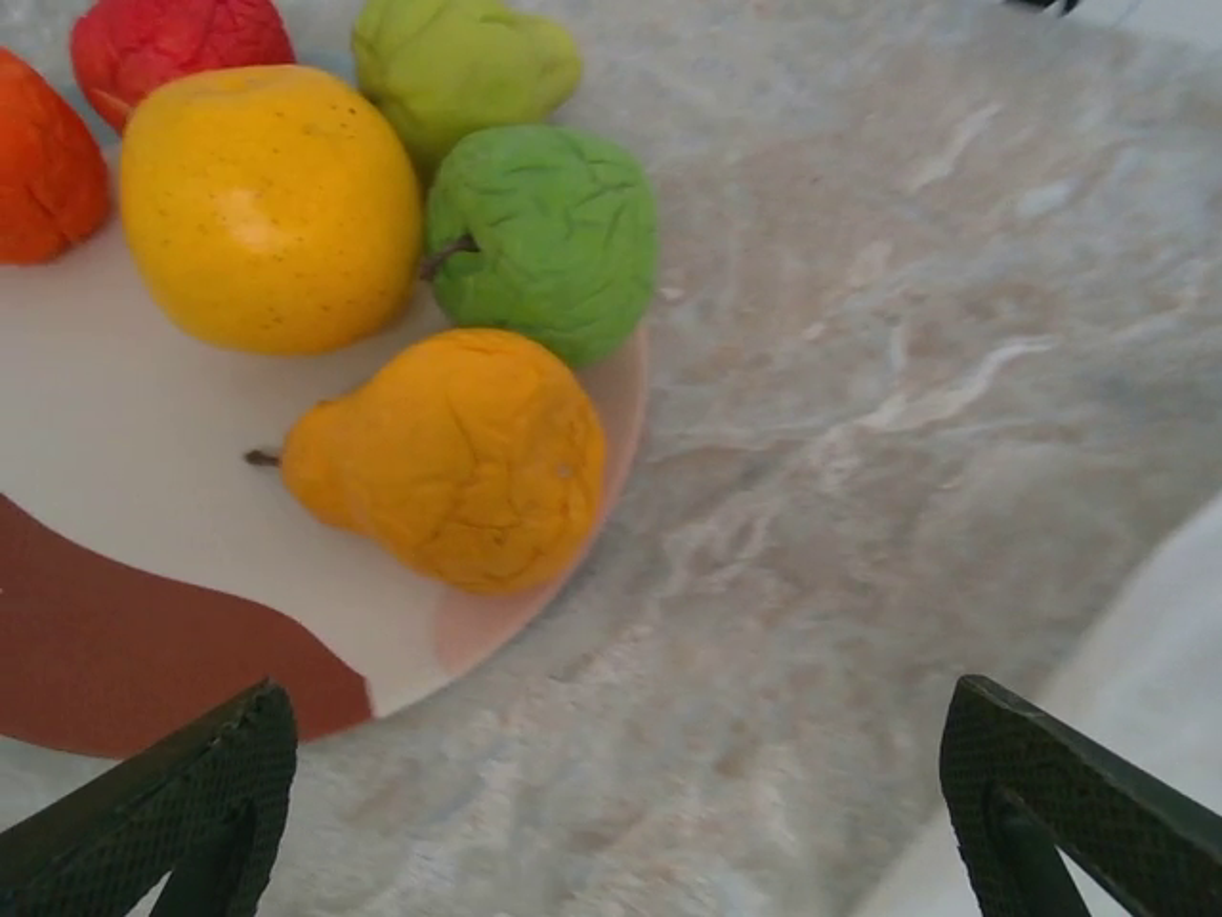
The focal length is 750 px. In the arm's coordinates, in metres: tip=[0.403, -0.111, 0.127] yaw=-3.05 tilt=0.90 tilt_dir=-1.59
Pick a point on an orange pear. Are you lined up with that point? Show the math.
Orange pear: pixel (449, 459)
Going straight down, the gripper lands at: (558, 755)
Error right in the image ≈ -0.030 m
Error up in the image ≈ 0.059 m
Image right, in the arm's axes = (cos(yaw), sin(yaw)) = (cos(-3.05), sin(-3.05)) = (-0.996, -0.091)
Image up, in the arm's axes = (-sin(yaw), cos(yaw)) = (0.091, -0.996)
Move = error right · image right + error up · image up = -0.030 · (-0.996, -0.091) + 0.059 · (0.091, -0.996) = (0.035, -0.056) m
New position = tip + move = (0.403, -0.111) + (0.035, -0.056) = (0.438, -0.167) m
Length of the move = √(0.035² + (-0.056)²) = 0.066 m
Lined up (within 0.02 m)? 0.066 ≥ 0.02, so no
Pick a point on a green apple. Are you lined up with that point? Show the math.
Green apple: pixel (547, 237)
Going straight down, the gripper lands at: (558, 755)
Error right in the image ≈ -0.010 m
Error up in the image ≈ 0.119 m
Image right, in the arm's axes = (cos(yaw), sin(yaw)) = (cos(-3.05), sin(-3.05)) = (-0.996, -0.091)
Image up, in the arm's axes = (-sin(yaw), cos(yaw)) = (0.091, -0.996)
Move = error right · image right + error up · image up = -0.010 · (-0.996, -0.091) + 0.119 · (0.091, -0.996) = (0.021, -0.118) m
New position = tip + move = (0.403, -0.111) + (0.021, -0.118) = (0.424, -0.229) m
Length of the move = √(0.021² + (-0.118)²) = 0.120 m
Lined up (within 0.02 m)? 0.120 ≥ 0.02, so no
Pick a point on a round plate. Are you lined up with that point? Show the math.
Round plate: pixel (153, 574)
Going straight down, the gripper lands at: (558, 755)
Error right in the image ≈ -0.115 m
Error up in the image ≈ 0.047 m
Image right, in the arm's axes = (cos(yaw), sin(yaw)) = (cos(-3.05), sin(-3.05)) = (-0.996, -0.091)
Image up, in the arm's axes = (-sin(yaw), cos(yaw)) = (0.091, -0.996)
Move = error right · image right + error up · image up = -0.115 · (-0.996, -0.091) + 0.047 · (0.091, -0.996) = (0.119, -0.036) m
New position = tip + move = (0.403, -0.111) + (0.119, -0.036) = (0.522, -0.147) m
Length of the move = √(0.119² + (-0.036)²) = 0.124 m
Lined up (within 0.02 m)? 0.124 ≥ 0.02, so no
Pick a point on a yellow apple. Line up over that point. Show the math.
Yellow apple: pixel (268, 205)
Going straight down, the gripper lands at: (558, 755)
Error right in the image ≈ -0.076 m
Error up in the image ≈ 0.117 m
Image right, in the arm's axes = (cos(yaw), sin(yaw)) = (cos(-3.05), sin(-3.05)) = (-0.996, -0.091)
Image up, in the arm's axes = (-sin(yaw), cos(yaw)) = (0.091, -0.996)
Move = error right · image right + error up · image up = -0.076 · (-0.996, -0.091) + 0.117 · (0.091, -0.996) = (0.086, -0.110) m
New position = tip + move = (0.403, -0.111) + (0.086, -0.110) = (0.489, -0.221) m
Length of the move = √(0.086² + (-0.110)²) = 0.140 m
Lined up before moving (within 0.02 m)? 0.140 ≥ 0.02, so no
